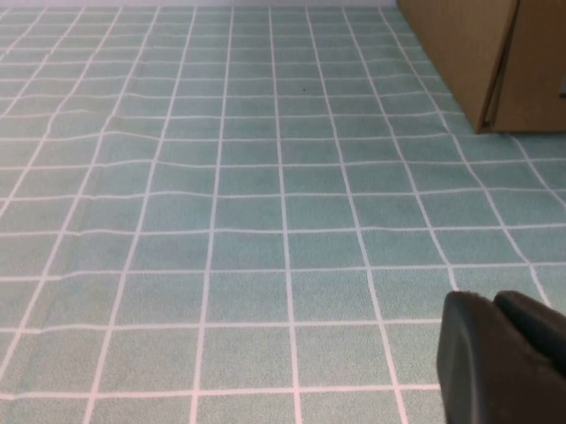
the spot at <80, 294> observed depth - 0.303 m
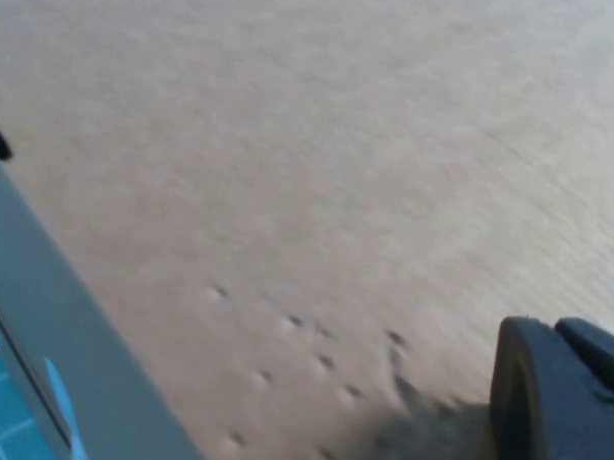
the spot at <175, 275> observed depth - 0.133 m
